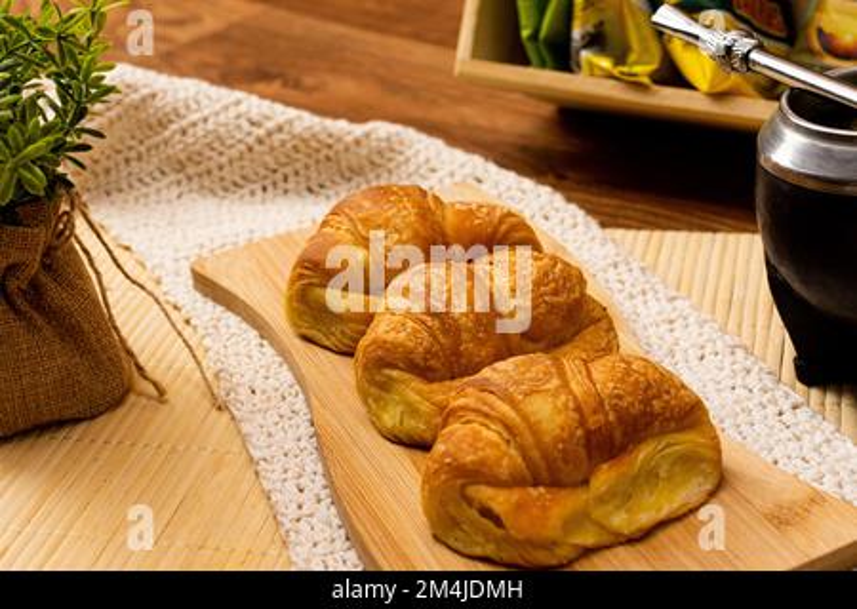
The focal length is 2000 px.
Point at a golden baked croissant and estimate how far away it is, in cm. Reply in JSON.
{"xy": [564, 457], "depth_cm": 75.5}
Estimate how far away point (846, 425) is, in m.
0.88
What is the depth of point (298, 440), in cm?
86.7
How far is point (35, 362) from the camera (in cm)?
85.4
